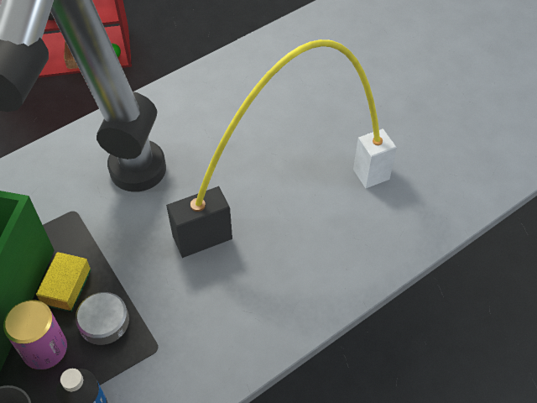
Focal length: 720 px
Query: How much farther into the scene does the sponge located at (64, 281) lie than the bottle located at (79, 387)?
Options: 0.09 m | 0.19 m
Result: 0.19 m
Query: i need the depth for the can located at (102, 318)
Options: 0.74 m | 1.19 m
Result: 1.19 m
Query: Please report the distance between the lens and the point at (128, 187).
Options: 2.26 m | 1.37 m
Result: 1.37 m
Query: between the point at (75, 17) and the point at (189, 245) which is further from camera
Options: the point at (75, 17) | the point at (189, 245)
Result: the point at (189, 245)
